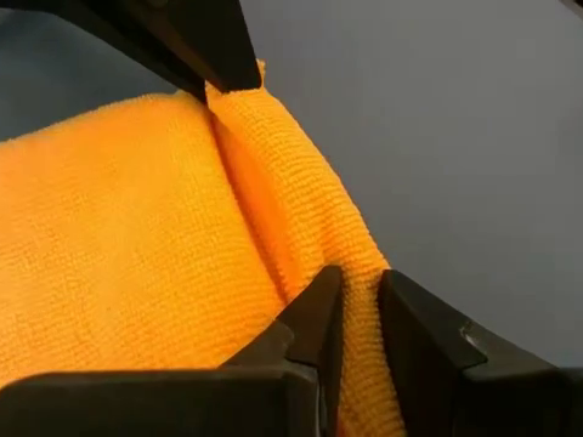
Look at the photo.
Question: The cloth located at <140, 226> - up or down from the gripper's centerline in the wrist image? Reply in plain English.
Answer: The gripper, to aim squarely at the cloth located at <140, 226>, must move in the image up.

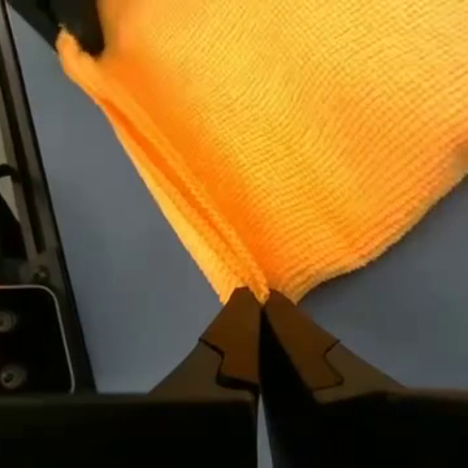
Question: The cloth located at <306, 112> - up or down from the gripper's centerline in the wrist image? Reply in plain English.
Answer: The gripper, to aim squarely at the cloth located at <306, 112>, must move in the image up.

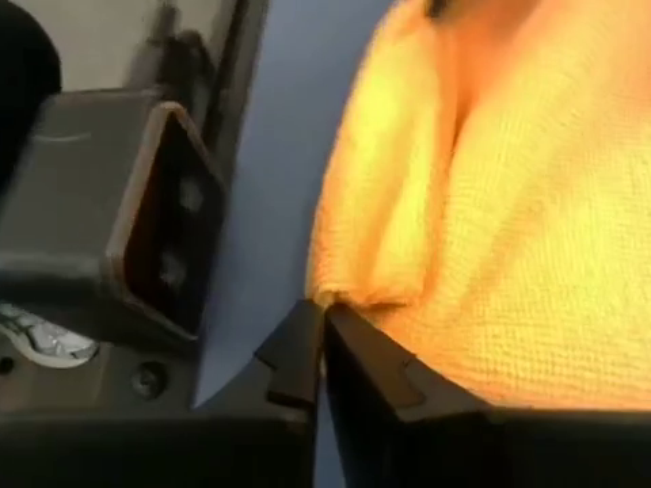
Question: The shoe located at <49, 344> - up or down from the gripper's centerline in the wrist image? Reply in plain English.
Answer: The gripper, to aim squarely at the shoe located at <49, 344>, must move in the image down.

